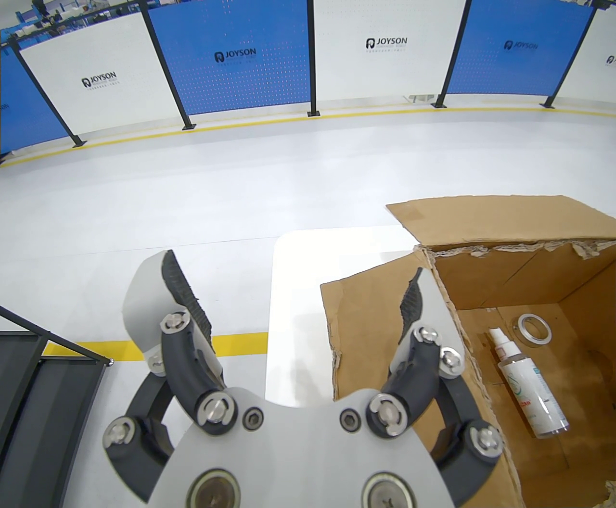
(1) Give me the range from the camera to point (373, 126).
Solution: 90.8 in
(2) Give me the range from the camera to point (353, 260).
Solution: 17.0 in
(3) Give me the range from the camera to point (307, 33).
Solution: 79.4 in
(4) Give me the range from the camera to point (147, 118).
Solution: 96.5 in
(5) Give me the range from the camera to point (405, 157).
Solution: 75.4 in
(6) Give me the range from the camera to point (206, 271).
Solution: 50.0 in
